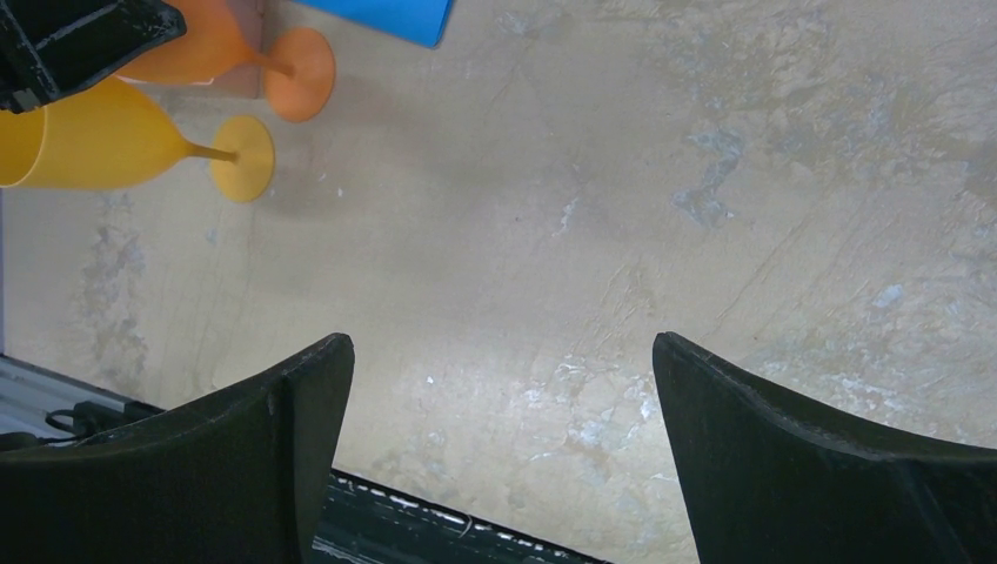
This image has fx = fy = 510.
**Question:** Give me the side offset to the blue board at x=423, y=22, measured from the fingertips. Report lengths in millimeters. No need to be exact. Use signs: + is left.
**Answer:** +59

**Question:** In the direction the fingers point, how far is the blue board ahead of the jaws, in millimeters? No need to be exact.
**Answer:** 297

